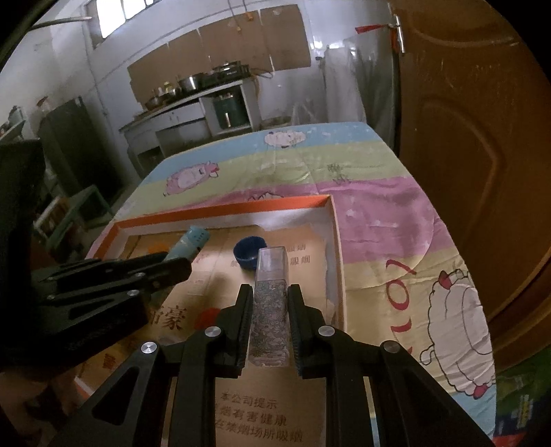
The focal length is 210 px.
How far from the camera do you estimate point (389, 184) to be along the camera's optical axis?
0.778 feet

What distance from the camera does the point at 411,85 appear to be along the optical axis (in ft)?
1.730

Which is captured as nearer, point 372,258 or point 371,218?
point 372,258

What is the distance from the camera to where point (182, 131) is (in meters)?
1.684

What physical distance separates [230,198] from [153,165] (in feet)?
6.333

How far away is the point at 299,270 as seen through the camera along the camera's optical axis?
17.4 centimetres

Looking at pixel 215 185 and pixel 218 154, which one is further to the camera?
pixel 218 154

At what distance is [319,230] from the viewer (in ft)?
0.641

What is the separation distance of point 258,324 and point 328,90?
4.482 ft

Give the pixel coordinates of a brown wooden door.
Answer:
[475,155]

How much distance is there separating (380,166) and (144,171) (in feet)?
7.095

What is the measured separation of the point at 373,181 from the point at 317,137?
182 millimetres

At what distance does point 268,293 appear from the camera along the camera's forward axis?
123 millimetres

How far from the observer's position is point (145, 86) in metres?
1.512

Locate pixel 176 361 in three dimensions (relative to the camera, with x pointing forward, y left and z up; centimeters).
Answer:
(6.3, 3.5, -4.7)

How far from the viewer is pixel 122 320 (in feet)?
0.241

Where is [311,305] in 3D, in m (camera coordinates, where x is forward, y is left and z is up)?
(0.150, -0.029, -0.052)

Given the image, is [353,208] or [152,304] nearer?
[152,304]
